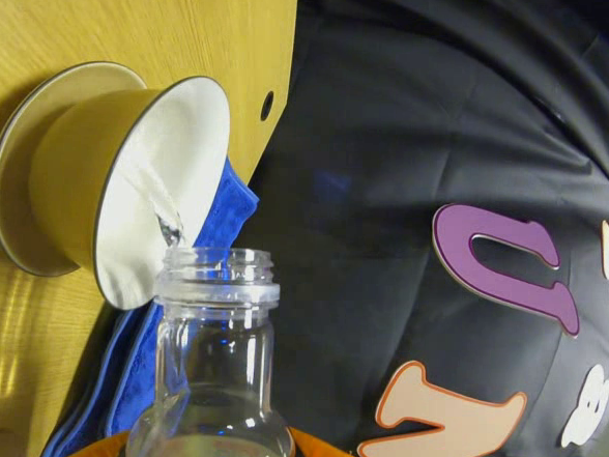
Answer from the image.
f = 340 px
Which is closer to where the photo was taken from, point x=17, y=285 or point x=78, y=197?
point x=78, y=197

How far into the scene is point x=285, y=236, counting from the camera, in centimetres? A rough figure will do. Number only.
57

Determine the distance from point x=285, y=236 to point x=17, y=285. (in centimetres) A rough figure will do. Number only.
48

How far back from the lens is point x=60, y=117, in centimetres? A rough figure will do. Number only.
9

closest to cam between point x=100, y=118 and point x=429, y=337?
point x=100, y=118

Point x=272, y=437 — depth, in centimetres? A rough figure will do. Number only.
9

How far would I have to move to get from point x=429, y=337 to point x=60, y=117 in a straight line, in centimetres? A rough figure will do. Number only.
58

